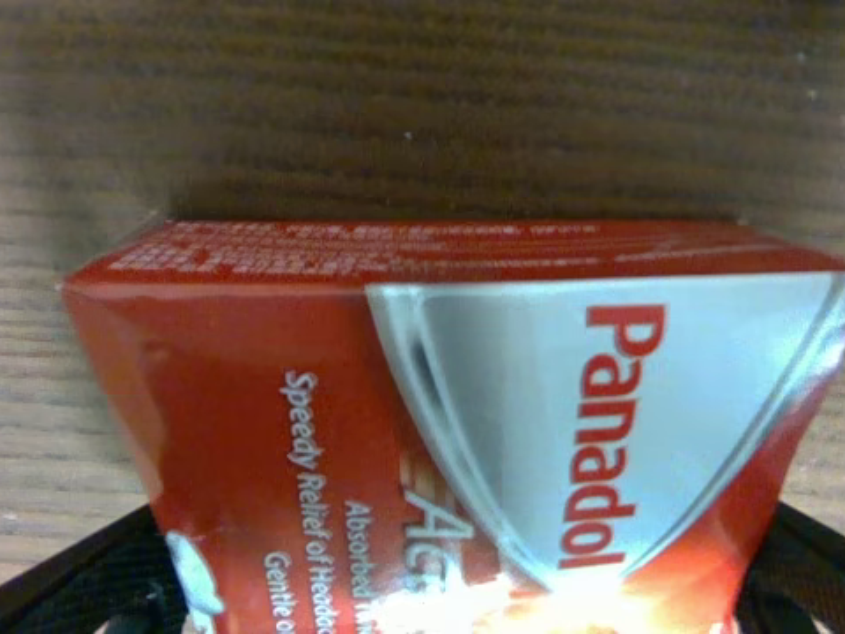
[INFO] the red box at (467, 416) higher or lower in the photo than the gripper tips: Higher.
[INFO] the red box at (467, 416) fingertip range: 4 centimeters.
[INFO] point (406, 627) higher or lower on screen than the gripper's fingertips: Lower.
